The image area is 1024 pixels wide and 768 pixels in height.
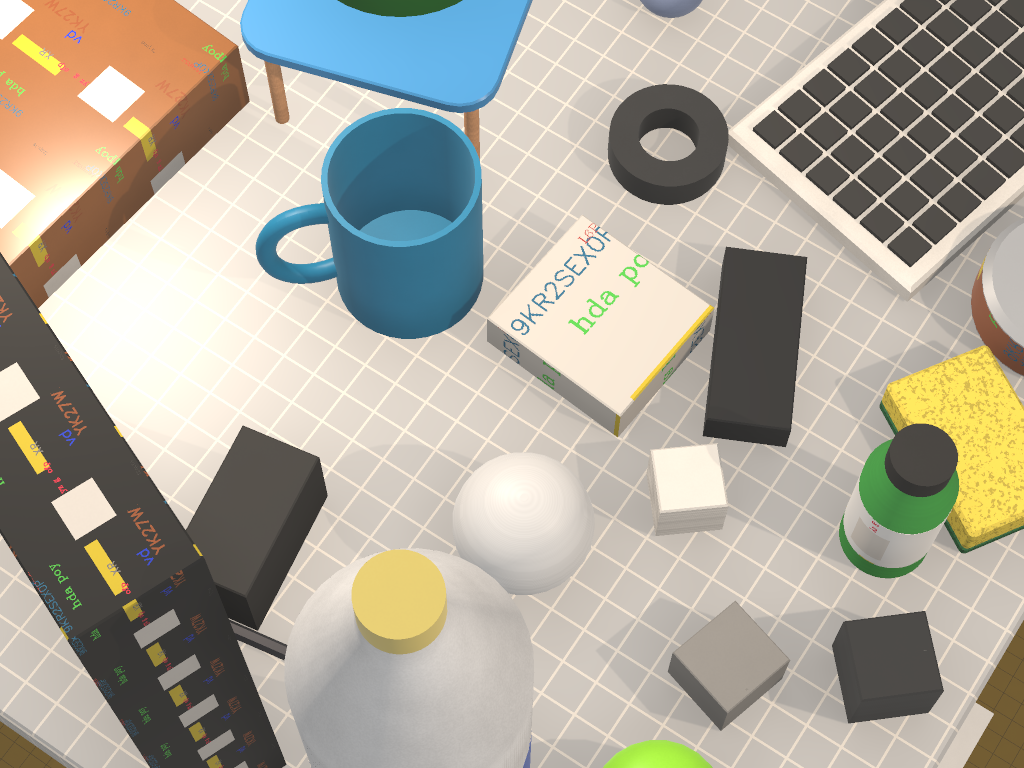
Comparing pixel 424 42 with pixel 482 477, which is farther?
pixel 424 42

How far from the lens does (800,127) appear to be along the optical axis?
3.470 ft

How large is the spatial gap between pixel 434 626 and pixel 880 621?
34.4 cm

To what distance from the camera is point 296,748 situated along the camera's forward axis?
0.934m

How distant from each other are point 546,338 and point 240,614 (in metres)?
0.200

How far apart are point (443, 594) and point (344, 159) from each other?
1.253 ft

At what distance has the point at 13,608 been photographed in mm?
962

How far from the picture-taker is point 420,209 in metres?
1.047

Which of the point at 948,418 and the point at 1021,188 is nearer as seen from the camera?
the point at 948,418

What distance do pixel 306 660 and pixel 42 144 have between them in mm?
414

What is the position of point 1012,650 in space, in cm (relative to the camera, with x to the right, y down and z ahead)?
(43.5, 23.1, 175.3)

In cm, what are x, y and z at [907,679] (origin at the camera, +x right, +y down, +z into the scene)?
(17.8, 13.3, 90.9)

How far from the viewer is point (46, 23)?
40.81 inches

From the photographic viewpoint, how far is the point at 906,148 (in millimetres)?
1050

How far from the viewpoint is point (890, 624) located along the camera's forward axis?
920 millimetres

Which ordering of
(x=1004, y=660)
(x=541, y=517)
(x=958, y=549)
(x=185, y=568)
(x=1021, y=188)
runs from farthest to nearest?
1. (x=1004, y=660)
2. (x=1021, y=188)
3. (x=958, y=549)
4. (x=541, y=517)
5. (x=185, y=568)

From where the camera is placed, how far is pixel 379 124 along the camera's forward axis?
96.9 centimetres
